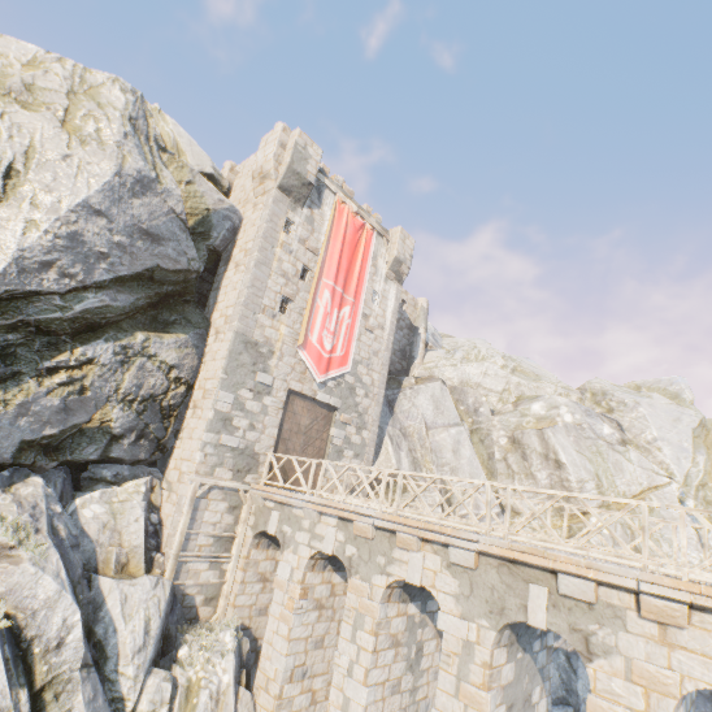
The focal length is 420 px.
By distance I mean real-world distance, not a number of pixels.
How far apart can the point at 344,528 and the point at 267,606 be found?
5.75m

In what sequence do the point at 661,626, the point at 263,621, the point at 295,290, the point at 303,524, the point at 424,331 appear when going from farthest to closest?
1. the point at 424,331
2. the point at 295,290
3. the point at 263,621
4. the point at 303,524
5. the point at 661,626

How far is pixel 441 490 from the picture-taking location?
22.3m

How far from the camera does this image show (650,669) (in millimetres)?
6791

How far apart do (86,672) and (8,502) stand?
4.45m

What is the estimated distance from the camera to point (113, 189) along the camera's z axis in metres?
12.8

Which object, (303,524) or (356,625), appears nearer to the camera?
(356,625)

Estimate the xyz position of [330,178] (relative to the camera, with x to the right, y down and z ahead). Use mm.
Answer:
(-1196, -8420, 20009)

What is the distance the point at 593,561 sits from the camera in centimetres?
764

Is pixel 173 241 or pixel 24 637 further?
pixel 173 241

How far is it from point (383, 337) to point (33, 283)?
49.1 feet

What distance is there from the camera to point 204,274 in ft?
59.3

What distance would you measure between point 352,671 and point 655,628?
7.02 m

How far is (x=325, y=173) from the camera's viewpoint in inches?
779

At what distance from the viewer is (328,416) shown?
18.9 metres

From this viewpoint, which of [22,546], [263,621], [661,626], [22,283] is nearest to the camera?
[661,626]

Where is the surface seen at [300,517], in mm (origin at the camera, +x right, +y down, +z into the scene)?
(-1789, 5267, 13391)

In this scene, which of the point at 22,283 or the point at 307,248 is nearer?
the point at 22,283

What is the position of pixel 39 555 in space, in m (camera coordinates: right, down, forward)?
(-7.52, 4.75, 9.79)

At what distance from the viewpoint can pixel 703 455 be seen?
24547 millimetres

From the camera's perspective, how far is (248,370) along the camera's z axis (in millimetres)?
15833

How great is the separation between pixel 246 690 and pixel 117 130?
1773cm

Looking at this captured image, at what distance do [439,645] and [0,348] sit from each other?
48.1 feet
